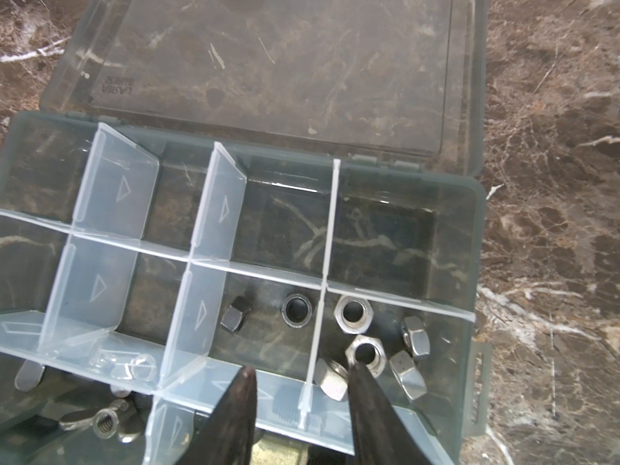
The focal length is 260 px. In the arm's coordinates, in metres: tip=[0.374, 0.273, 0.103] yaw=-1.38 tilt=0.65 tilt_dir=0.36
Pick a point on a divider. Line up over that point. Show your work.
Divider: at (318, 322)
Where the gripper would land: (309, 354)
Offset right in the picture: about 0.005 m
Offset up in the picture: about 0.013 m
Picture right, in the arm's axes = (cos(yaw), sin(yaw)) = (cos(-1.38), sin(-1.38)) = (0.190, -0.982)
Picture up, in the arm's axes = (-sin(yaw), cos(yaw)) = (0.982, 0.190)
Move = offset right * picture right + offset up * picture up = 0.005 * (0.190, -0.982) + 0.013 * (0.982, 0.190) = (0.014, -0.002) m
New position = tip + move = (0.374, 0.273) + (0.014, -0.002) = (0.388, 0.271) m
Length of the move = sqrt(0.014^2 + (-0.002)^2) = 0.014 m
Lined up to begin with (within 0.02 m)? 0.014 < 0.02, so yes
